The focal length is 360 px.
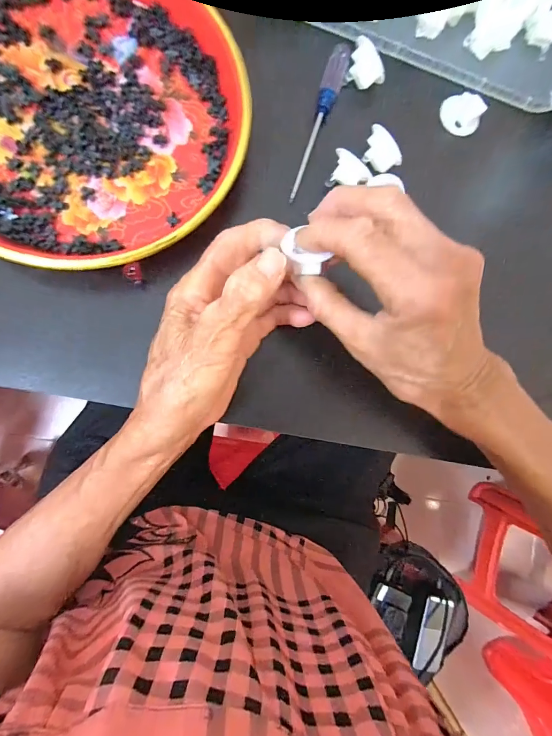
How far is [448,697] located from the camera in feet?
4.409

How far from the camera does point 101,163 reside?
243 millimetres

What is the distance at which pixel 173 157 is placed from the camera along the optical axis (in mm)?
253

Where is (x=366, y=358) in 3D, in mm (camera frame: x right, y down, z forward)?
(51, -6, 199)

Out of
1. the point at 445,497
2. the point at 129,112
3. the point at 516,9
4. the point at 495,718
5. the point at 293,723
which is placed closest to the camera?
the point at 293,723

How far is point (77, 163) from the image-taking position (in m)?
0.242

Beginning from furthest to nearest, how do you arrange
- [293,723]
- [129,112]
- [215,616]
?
[129,112], [215,616], [293,723]

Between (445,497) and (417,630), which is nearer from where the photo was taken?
(417,630)

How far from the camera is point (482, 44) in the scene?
0.280m

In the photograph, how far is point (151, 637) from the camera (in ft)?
0.652

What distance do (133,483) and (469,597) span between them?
3.614 feet

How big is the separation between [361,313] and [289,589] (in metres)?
0.247

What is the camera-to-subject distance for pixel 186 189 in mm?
254

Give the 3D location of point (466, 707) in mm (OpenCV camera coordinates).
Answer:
(707, 1264, 1322)

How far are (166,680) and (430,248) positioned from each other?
0.246 meters

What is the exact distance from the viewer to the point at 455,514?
1093mm

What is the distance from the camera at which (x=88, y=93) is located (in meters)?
0.244

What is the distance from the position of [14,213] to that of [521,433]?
342 mm

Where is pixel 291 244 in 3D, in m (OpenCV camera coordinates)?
(0.009, -0.069, 0.200)

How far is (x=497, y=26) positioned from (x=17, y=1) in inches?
13.89

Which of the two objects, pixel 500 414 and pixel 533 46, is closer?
pixel 500 414

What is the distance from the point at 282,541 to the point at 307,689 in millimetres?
167

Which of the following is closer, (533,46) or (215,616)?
(215,616)
